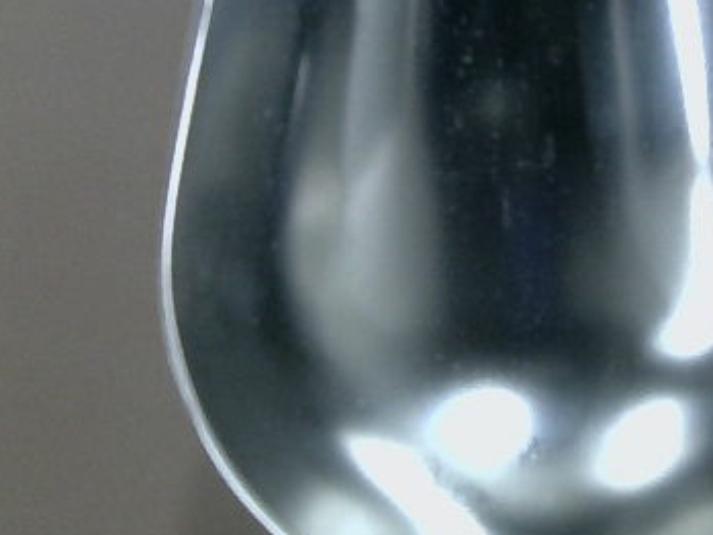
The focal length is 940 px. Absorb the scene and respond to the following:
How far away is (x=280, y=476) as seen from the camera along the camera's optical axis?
0.146m

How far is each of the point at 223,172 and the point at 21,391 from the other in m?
0.196

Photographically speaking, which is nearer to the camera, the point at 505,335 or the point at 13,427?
the point at 505,335

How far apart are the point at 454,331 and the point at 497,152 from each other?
0.031 meters

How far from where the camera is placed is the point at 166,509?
0.312 metres

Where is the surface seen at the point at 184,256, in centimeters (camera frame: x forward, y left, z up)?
(15.7, 2.8, 0.2)

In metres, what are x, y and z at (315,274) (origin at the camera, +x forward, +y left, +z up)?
(0.156, 0.007, -0.001)

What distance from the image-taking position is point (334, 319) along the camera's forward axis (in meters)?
0.155

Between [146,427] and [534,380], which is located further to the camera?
[146,427]

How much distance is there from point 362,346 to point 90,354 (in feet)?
0.631

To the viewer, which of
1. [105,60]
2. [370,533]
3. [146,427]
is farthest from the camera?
[105,60]

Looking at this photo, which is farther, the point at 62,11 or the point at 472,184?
the point at 62,11

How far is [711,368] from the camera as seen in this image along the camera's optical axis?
14.8cm

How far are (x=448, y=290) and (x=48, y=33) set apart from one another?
24.1cm

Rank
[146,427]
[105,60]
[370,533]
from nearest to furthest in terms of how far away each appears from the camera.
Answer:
[370,533], [146,427], [105,60]

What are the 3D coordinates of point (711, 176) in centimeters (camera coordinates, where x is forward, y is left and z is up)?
(15.3, -5.9, 1.5)

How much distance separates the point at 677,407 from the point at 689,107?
5.0 cm

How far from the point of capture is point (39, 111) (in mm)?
339

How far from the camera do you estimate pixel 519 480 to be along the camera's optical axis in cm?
14.3

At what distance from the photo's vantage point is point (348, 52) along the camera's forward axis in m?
0.160

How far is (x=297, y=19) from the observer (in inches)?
6.38

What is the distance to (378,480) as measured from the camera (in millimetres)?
146
